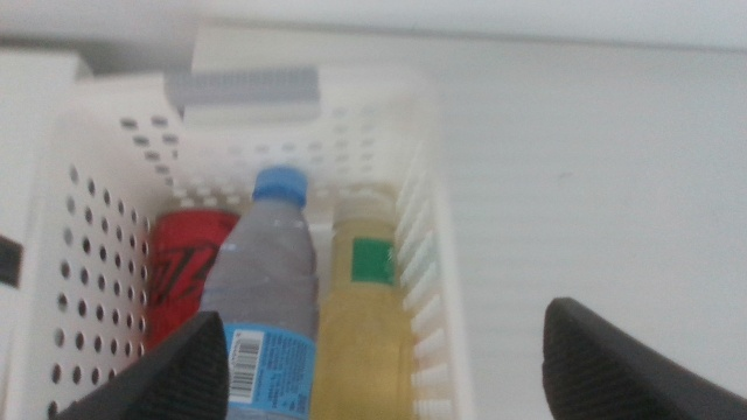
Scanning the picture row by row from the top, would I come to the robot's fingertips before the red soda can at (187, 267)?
No.
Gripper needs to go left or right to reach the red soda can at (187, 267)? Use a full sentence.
To grasp the red soda can at (187, 267), the jaws have to slide left.
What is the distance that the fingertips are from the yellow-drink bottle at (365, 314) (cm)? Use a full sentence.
The yellow-drink bottle at (365, 314) sits 18 cm from the gripper's fingertips.
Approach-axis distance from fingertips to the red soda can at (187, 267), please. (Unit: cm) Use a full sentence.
The red soda can at (187, 267) lies ahead of the gripper tips, along the gripper axis, by 19 cm.
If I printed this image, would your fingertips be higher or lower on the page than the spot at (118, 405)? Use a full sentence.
In the image, the fingertips appear higher than the spot at (118, 405).
